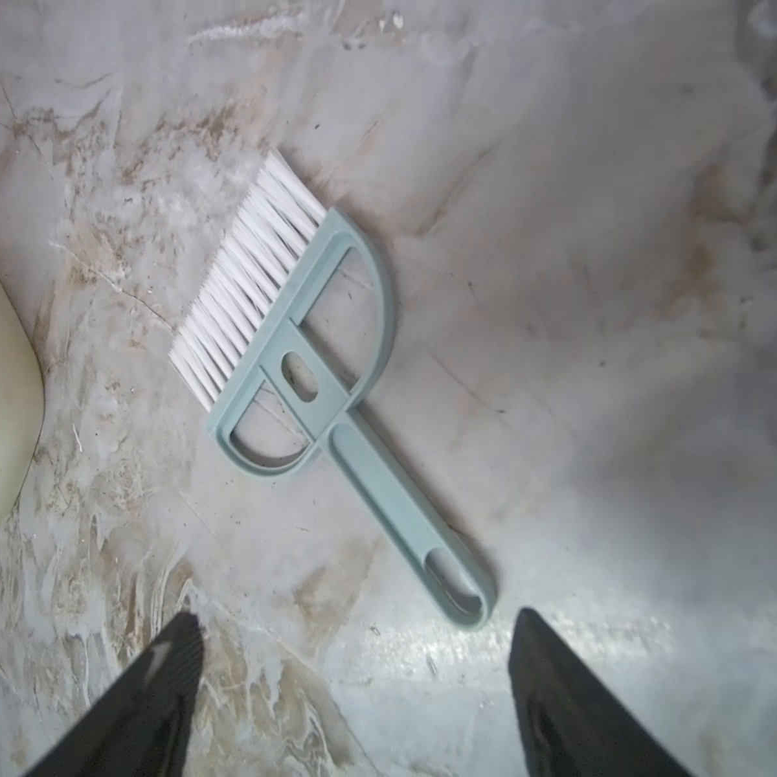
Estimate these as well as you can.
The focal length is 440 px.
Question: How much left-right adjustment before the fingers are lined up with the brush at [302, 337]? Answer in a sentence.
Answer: The arm's lateral step to align the jaws with the brush at [302, 337] is 0.018 metres left.

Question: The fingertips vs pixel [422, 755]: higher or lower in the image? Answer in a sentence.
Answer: The fingertips are higher in the image.

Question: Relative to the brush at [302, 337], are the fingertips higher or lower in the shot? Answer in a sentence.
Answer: The fingertips are lower in the shot.

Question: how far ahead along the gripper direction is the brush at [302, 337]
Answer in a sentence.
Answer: Ignoring sideways offset, the brush at [302, 337] is ahead of the fingertips along the approach axis by 0.097 metres.

